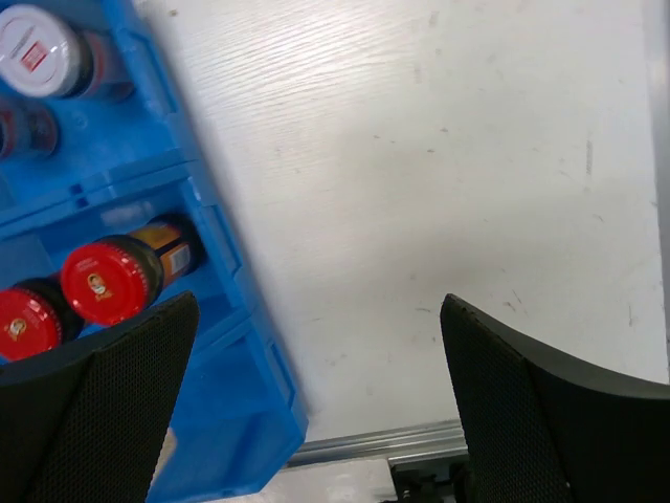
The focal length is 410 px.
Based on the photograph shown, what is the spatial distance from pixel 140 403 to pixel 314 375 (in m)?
0.374

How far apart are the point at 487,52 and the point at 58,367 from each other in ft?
1.267

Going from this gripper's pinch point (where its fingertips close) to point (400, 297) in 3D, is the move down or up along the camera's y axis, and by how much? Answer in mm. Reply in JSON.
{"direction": "down", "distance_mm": 24}

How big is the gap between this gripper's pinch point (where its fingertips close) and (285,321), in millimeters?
311

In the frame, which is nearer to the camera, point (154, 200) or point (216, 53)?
point (216, 53)

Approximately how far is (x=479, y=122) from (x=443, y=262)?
0.448ft

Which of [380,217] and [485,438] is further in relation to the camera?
[380,217]

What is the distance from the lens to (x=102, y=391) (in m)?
0.090

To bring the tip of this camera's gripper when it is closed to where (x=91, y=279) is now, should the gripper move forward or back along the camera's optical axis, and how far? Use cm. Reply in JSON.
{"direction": "forward", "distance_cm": 15.3}

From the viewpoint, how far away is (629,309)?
0.407 meters

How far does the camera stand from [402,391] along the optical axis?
1.518 ft

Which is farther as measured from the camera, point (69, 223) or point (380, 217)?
point (69, 223)

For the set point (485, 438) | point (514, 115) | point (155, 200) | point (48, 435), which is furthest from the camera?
point (155, 200)

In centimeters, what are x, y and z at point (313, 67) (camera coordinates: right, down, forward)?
(-2.0, -17.3, 37.2)

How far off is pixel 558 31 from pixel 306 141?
0.775ft

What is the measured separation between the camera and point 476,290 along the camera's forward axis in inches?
16.47

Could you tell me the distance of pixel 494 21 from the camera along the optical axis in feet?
1.133

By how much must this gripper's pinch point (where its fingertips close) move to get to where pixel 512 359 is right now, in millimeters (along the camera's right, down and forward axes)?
(45, 6, -60)

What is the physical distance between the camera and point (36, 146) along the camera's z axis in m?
0.386

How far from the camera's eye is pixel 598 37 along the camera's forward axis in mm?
341

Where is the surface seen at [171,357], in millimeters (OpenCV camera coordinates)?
(-51, 31, 127)

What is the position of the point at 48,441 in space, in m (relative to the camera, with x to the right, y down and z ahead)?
(-0.052, 0.033, 0.074)

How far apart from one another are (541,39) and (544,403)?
0.370m

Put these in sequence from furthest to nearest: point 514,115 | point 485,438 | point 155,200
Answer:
point 155,200 → point 514,115 → point 485,438

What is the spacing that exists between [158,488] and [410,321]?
315mm

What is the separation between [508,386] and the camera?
0.092 meters

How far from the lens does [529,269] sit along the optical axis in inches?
15.98
